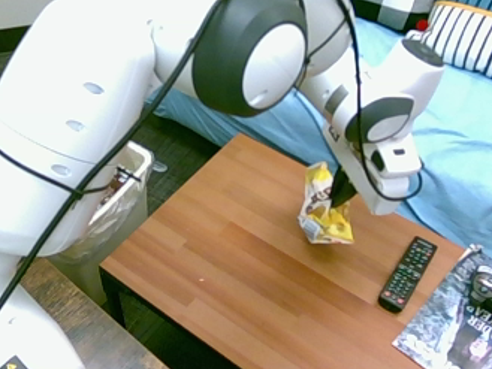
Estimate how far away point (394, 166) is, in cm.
85.4
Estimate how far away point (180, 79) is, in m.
0.458
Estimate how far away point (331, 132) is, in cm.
100.6
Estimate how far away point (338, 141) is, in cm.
98.6
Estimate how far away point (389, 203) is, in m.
0.893
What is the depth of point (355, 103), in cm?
76.6
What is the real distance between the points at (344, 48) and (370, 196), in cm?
38.6
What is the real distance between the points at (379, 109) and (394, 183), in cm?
16.0
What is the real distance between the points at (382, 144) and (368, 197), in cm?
9.7
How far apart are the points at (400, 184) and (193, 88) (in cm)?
53.2
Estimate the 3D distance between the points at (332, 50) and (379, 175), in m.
0.355
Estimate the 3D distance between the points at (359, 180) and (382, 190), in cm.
6.5
